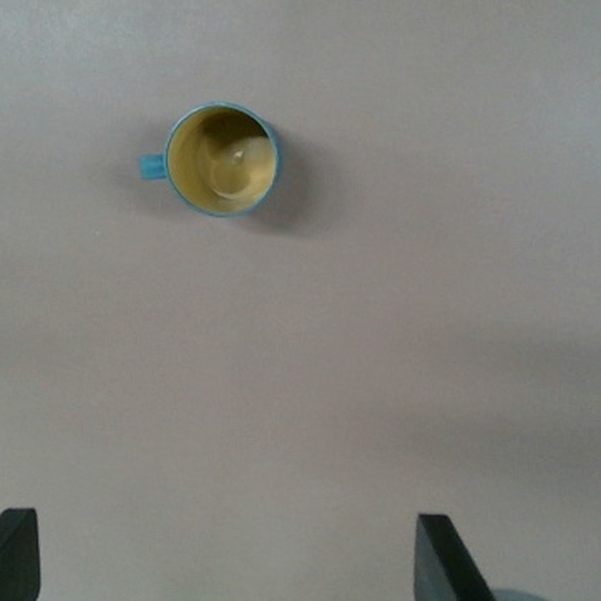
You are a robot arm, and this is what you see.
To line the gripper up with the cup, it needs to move 31 mm to the left.
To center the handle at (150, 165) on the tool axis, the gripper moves 91 mm to the left and 123 mm up.
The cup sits 553 mm from the camera.
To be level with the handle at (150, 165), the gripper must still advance 400 mm.
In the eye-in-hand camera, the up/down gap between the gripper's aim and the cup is 129 mm up.
